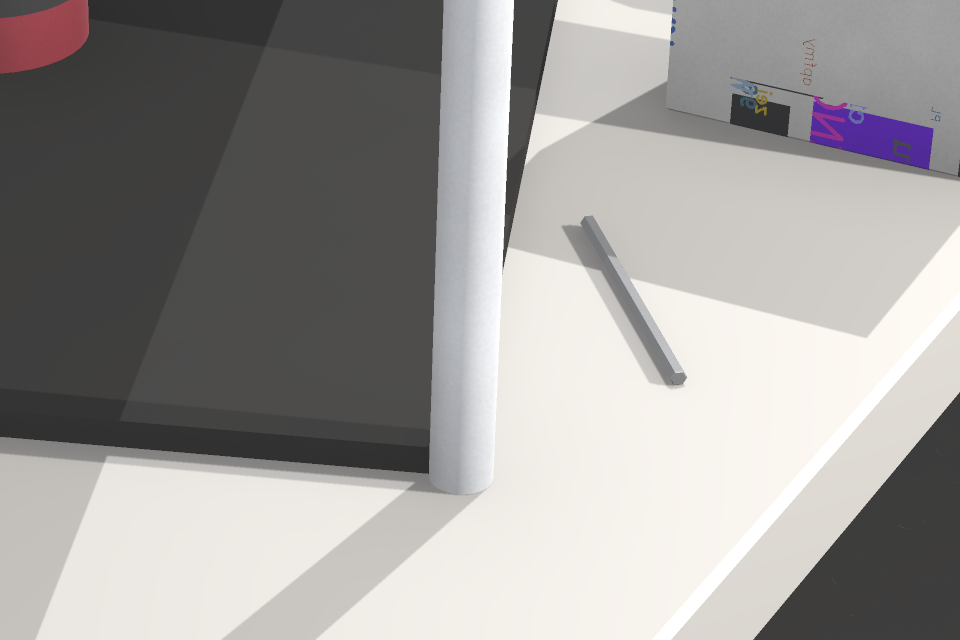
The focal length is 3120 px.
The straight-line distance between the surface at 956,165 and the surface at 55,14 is 9 inches.
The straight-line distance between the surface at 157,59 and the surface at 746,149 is 6 inches.
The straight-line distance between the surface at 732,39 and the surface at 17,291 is 8 inches.
